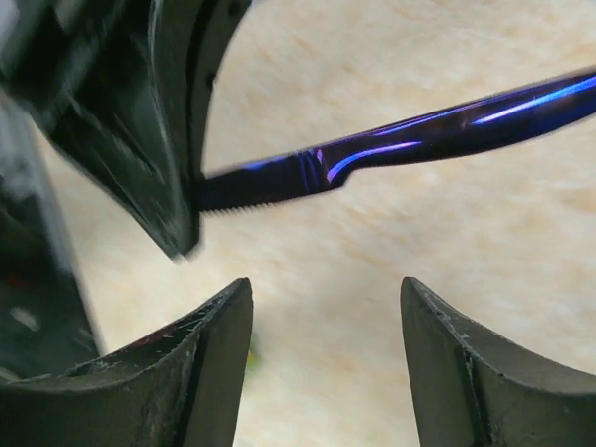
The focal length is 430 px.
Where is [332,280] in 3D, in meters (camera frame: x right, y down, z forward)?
(0.032, 0.053, 0.395)

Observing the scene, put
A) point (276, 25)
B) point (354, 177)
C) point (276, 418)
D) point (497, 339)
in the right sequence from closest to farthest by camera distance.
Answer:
point (497, 339) → point (276, 418) → point (354, 177) → point (276, 25)

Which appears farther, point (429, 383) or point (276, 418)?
point (276, 418)

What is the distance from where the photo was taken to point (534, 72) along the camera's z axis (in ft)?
1.573

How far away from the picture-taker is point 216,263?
435mm

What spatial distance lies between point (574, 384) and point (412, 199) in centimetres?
37.2

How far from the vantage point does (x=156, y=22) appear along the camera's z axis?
161mm

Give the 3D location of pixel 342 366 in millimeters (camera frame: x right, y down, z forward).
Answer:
(38, 118, 350)

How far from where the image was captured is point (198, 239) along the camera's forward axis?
0.657ft

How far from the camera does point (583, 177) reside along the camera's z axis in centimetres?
39.1

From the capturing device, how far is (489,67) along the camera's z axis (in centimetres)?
49.9

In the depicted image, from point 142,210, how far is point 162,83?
57 mm

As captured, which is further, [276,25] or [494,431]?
[276,25]

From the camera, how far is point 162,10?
0.160 metres

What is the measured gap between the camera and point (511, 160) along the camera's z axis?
421 millimetres

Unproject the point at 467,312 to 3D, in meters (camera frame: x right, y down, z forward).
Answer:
(0.144, 0.075, 0.349)

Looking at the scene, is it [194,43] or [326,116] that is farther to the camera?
[326,116]

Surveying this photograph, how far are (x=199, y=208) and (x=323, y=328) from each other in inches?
8.33

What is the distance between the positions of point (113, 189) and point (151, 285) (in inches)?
10.24

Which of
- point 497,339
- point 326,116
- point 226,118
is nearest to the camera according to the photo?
point 497,339

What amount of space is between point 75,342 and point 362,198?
0.310m

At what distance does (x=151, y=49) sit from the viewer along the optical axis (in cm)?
16.6

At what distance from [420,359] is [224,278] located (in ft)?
1.075
